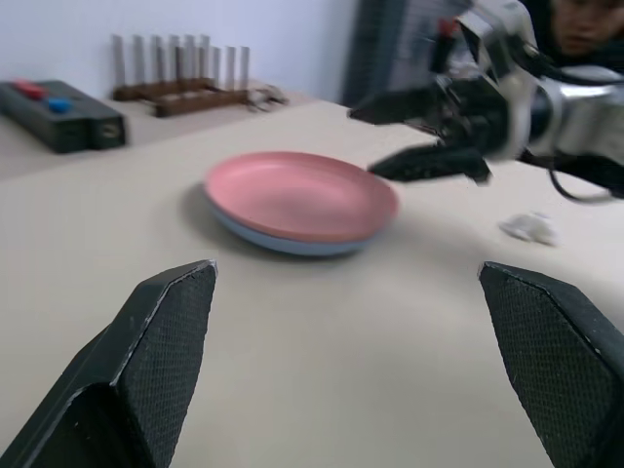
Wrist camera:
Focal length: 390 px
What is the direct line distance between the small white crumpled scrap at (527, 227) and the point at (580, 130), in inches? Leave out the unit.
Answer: 7.0
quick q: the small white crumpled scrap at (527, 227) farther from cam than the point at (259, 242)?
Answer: Yes.
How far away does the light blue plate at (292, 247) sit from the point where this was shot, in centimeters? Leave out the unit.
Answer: 30.7
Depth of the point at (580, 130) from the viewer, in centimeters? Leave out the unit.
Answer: 29.0
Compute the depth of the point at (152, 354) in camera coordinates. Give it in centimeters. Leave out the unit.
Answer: 6.6
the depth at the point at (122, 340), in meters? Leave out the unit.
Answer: 0.062
